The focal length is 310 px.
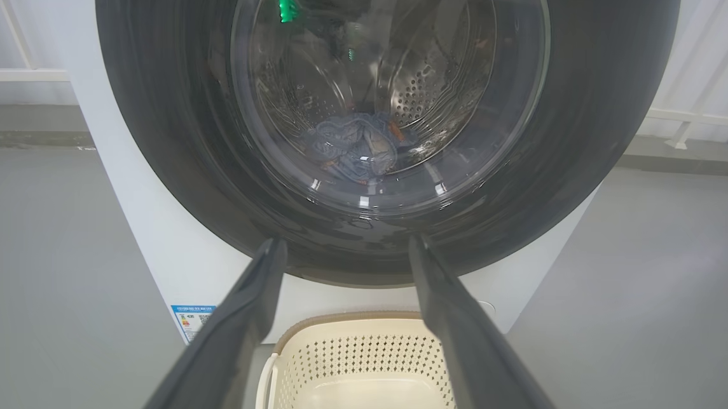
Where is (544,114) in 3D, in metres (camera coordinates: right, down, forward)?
(0.184, -0.092, 0.317)

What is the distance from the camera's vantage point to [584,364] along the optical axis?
0.597 m

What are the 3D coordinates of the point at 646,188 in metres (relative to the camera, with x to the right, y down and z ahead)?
(1.194, -0.066, 1.293)

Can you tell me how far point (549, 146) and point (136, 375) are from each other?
68.3cm

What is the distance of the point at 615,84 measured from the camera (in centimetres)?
28.6

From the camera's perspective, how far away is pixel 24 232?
2.308 ft

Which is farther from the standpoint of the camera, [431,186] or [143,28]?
[431,186]

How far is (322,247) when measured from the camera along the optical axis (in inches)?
15.18

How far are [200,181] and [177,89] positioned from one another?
9.4 cm

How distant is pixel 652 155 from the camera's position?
1423 mm

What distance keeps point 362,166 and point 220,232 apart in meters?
0.199

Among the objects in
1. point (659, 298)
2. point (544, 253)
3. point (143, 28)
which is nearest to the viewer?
point (143, 28)

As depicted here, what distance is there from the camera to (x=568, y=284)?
782 mm

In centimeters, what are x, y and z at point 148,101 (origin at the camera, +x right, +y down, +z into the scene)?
(-19.1, -9.2, 26.8)

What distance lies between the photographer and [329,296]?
482 mm

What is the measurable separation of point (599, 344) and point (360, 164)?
2.118 feet

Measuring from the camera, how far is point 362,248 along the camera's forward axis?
1.288ft

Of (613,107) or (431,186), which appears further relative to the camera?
(431,186)

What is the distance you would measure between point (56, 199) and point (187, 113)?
858mm

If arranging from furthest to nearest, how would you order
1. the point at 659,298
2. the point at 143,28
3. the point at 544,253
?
the point at 659,298 → the point at 544,253 → the point at 143,28

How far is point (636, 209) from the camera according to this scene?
113.4 cm

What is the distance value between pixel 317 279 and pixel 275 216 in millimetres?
108
